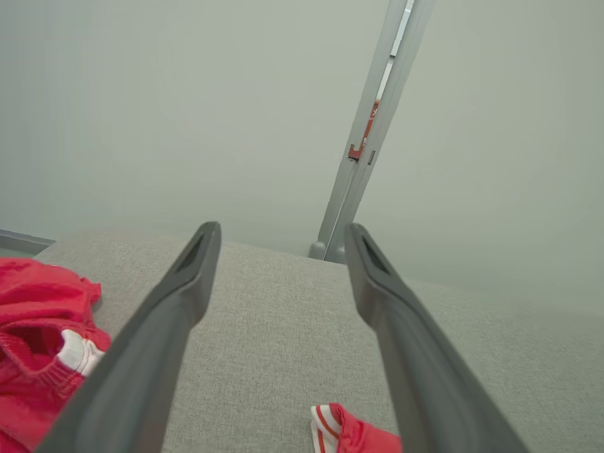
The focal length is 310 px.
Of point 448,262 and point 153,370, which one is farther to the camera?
point 448,262

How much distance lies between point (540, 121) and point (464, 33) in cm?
26.1

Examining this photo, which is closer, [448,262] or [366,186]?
[366,186]

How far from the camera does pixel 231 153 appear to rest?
2.287 feet

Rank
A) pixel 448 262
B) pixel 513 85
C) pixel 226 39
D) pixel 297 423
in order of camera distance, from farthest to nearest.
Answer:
pixel 448 262
pixel 513 85
pixel 226 39
pixel 297 423

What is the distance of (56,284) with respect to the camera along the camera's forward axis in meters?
0.21

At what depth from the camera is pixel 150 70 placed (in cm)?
60.6

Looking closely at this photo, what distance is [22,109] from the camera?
626 millimetres

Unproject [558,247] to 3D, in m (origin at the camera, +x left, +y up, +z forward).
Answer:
(-0.660, -0.054, 0.839)

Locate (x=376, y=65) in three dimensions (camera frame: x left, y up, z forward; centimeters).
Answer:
(-15.0, 32.8, 62.6)

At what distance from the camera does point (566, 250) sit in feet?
2.77

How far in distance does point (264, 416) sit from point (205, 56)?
0.64 m

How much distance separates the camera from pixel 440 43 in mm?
613

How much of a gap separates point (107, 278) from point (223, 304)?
142 mm

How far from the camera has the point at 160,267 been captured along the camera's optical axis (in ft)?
1.25

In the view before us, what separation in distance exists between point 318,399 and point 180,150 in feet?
1.99

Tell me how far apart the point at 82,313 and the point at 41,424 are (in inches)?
2.65

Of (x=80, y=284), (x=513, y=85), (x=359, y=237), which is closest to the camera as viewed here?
(x=359, y=237)

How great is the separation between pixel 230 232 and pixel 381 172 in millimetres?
399

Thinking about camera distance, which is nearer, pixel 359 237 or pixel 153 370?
pixel 153 370

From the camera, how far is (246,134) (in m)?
0.68

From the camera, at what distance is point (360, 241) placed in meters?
0.10

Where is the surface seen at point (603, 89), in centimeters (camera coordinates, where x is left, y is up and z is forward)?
(-63.2, 28.9, 66.2)
